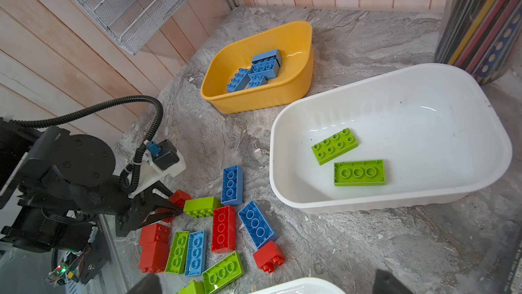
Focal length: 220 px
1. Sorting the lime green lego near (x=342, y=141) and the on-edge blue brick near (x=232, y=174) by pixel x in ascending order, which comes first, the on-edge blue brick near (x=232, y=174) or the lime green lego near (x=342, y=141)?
the on-edge blue brick
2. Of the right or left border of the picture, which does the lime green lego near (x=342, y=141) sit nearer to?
right
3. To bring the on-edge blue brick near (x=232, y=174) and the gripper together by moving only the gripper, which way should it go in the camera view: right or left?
left
